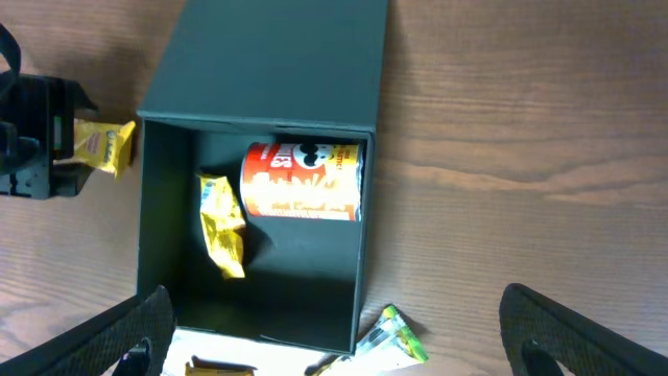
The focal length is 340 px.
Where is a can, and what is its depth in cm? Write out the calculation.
Location: (303, 180)
Edges: (241, 180), (359, 182)
Size in pixels = sqrt((359 - 241)^2 + (182 - 180)^2) = 118 px
True size: about 9.8 cm
Depth = focal length * true size / size in pixels = 340 * 9.8 / 118 = 28.2 cm
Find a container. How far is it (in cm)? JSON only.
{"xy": [157, 198], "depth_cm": 30.6}
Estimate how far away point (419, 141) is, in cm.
33.1
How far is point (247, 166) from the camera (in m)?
0.28
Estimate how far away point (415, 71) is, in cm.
32.8
